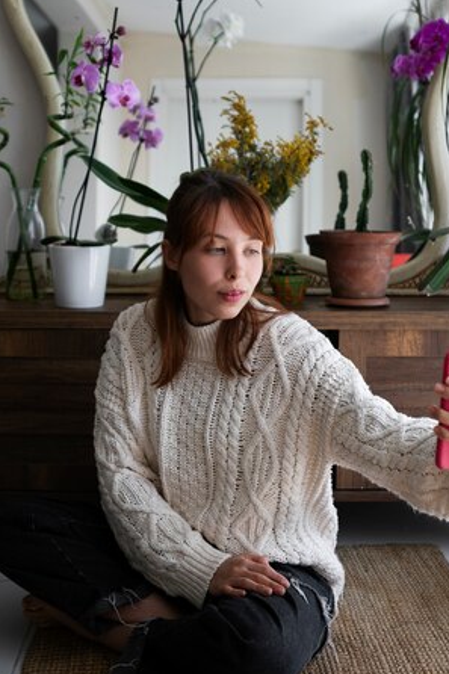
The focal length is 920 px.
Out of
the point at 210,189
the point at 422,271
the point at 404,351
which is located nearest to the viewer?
the point at 210,189

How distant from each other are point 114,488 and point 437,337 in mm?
906

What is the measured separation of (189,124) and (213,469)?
1.17 metres

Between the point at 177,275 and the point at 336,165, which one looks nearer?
the point at 177,275

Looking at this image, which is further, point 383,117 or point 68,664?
point 383,117

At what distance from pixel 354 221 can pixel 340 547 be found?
2.88ft

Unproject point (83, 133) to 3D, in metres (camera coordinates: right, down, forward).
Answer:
(-0.39, -0.56, 2.51)

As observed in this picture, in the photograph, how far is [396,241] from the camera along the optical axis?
2.31 m

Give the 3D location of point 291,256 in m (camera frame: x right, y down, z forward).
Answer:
(0.18, -0.22, 2.55)

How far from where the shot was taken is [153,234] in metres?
2.55

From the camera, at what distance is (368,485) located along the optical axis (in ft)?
7.39

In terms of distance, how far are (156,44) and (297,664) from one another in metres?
1.68

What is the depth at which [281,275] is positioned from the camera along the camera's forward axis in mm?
2304

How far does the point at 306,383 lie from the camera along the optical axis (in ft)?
5.25

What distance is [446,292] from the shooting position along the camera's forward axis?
8.40 feet

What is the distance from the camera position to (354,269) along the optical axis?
226 centimetres

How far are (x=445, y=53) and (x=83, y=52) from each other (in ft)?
3.19

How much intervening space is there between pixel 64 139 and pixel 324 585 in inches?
53.8

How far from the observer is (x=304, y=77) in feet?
8.13

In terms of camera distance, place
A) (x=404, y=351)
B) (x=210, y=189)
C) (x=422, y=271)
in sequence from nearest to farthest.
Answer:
(x=210, y=189), (x=404, y=351), (x=422, y=271)

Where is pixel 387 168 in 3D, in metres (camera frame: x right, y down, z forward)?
(0.45, -0.47, 2.53)

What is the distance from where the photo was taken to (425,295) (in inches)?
100

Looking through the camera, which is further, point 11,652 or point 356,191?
point 356,191
